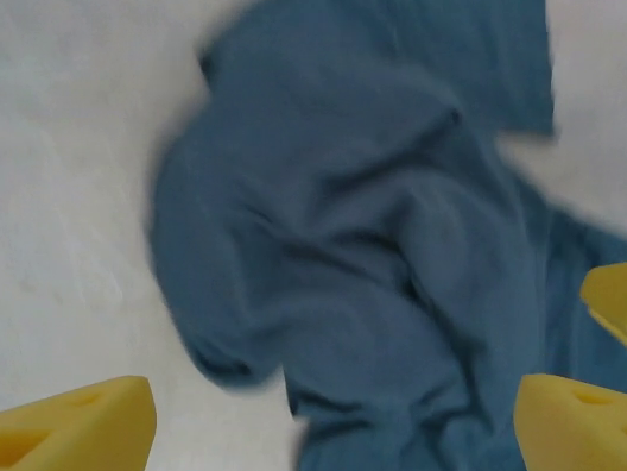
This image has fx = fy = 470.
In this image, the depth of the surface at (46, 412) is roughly 7.6 cm.
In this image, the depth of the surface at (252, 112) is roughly 32.2 cm.
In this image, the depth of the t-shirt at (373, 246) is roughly 30.6 cm.
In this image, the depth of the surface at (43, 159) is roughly 28.2 cm.
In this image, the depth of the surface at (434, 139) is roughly 31.2 cm.
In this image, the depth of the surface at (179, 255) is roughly 27.2 cm.
